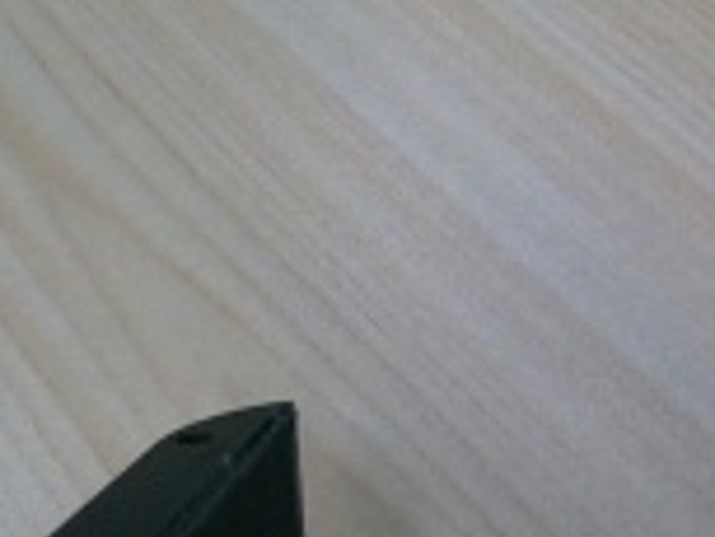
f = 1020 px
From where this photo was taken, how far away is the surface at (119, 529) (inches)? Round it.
3 in
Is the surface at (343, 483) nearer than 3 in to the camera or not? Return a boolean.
false
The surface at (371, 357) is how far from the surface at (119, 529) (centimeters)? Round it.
6 cm
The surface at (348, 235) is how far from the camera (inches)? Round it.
6 in
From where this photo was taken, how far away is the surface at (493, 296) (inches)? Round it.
5 in
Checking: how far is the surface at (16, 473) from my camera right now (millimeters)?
132 mm
